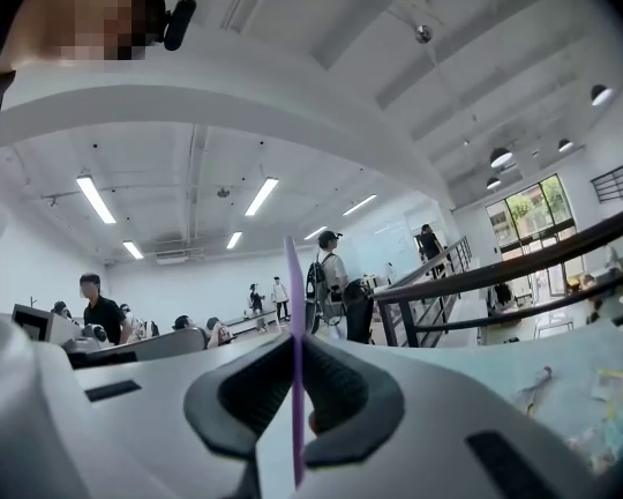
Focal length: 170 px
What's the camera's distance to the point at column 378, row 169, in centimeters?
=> 183.2 cm
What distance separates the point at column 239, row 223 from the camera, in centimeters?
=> 520.8 cm
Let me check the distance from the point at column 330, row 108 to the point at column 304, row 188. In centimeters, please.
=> 341.5 cm
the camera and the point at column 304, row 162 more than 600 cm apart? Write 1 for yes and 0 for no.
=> 0
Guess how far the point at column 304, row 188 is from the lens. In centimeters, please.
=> 462.2 cm
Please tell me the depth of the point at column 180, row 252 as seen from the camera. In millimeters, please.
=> 4458 mm
